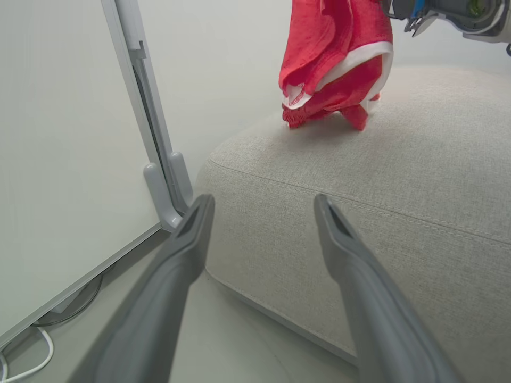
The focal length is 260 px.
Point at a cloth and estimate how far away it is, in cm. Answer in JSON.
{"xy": [337, 63], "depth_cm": 29.8}
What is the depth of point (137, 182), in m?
0.607
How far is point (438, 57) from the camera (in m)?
1.012
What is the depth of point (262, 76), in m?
0.913
